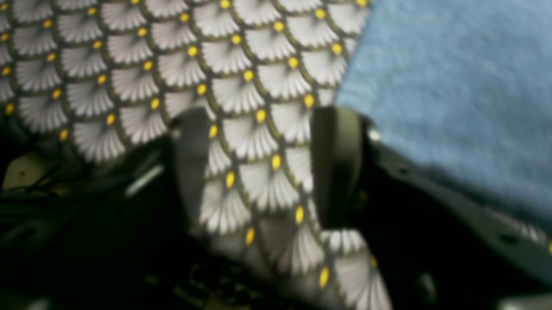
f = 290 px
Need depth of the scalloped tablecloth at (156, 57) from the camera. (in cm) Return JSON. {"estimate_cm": 17.3}
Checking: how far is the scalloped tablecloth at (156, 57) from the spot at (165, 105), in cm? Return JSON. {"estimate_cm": 3.5}
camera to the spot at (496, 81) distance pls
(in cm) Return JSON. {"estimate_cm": 17.0}
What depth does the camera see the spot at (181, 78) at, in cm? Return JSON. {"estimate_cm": 16.9}
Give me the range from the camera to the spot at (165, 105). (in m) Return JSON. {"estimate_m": 0.163}
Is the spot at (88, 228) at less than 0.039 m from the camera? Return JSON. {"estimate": false}
